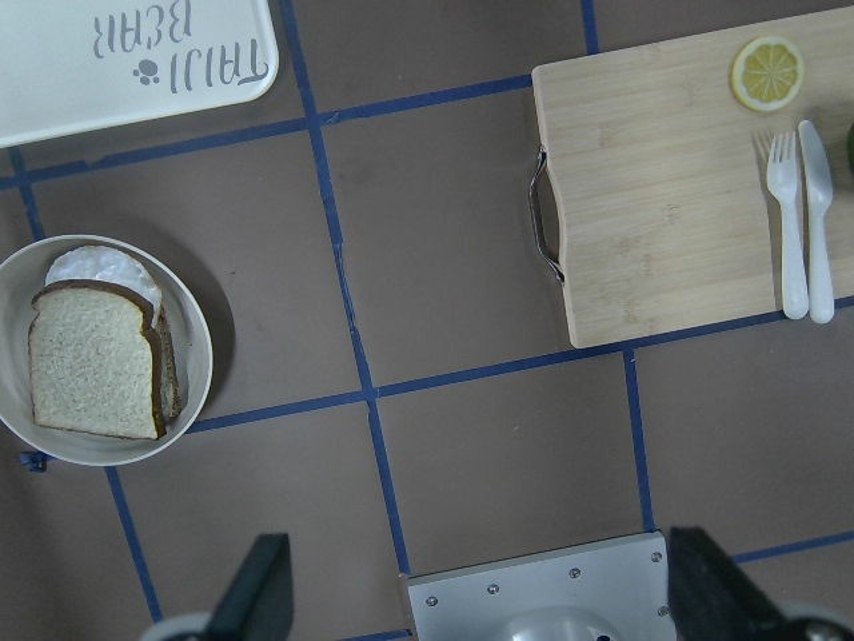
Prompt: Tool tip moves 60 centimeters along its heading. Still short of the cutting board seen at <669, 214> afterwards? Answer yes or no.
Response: no

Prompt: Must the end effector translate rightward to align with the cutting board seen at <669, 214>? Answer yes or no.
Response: yes

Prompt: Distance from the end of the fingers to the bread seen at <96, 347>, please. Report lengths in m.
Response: That's about 0.441 meters.

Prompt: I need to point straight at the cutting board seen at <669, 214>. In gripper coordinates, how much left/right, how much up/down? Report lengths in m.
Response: Go 0.189 meters right and 0.106 meters up.

